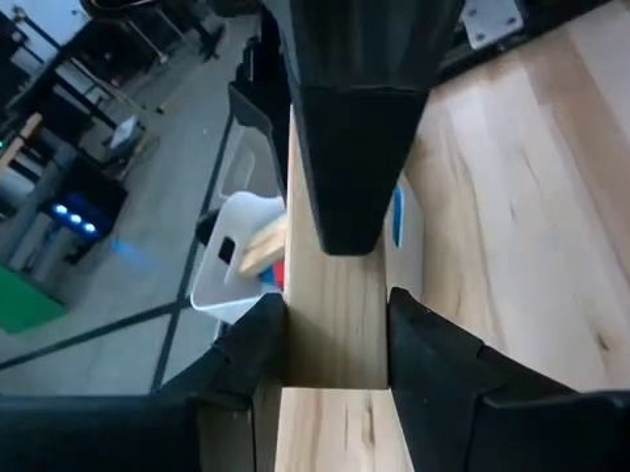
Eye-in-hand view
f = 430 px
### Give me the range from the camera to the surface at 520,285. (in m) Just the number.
0.306

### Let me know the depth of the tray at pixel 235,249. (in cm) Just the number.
44.1

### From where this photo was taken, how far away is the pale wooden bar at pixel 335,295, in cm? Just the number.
10.1

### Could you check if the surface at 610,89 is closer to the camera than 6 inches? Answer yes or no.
no

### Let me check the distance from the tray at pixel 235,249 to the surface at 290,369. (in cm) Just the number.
35.5

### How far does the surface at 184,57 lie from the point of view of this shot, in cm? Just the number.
507.5

